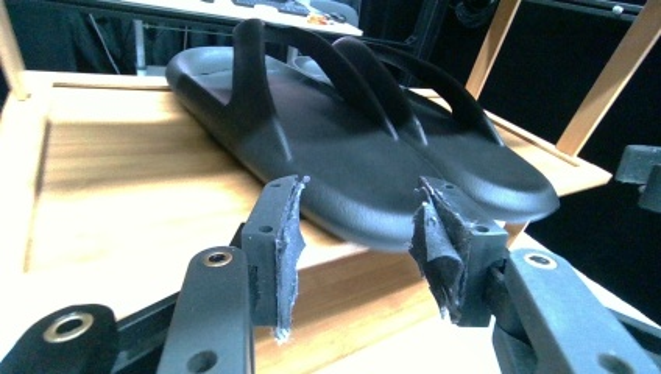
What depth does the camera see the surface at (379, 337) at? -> About 338 millimeters.
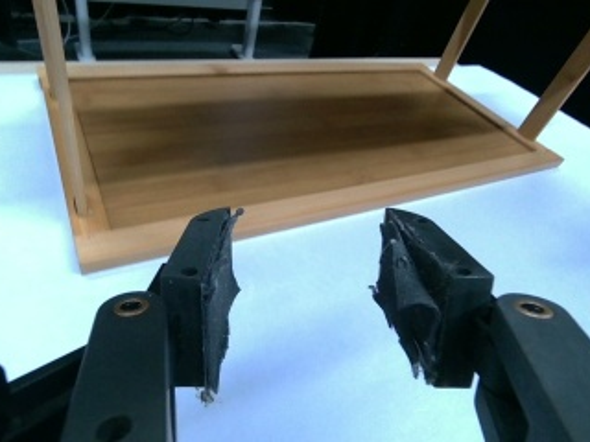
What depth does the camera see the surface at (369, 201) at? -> About 304 millimeters.
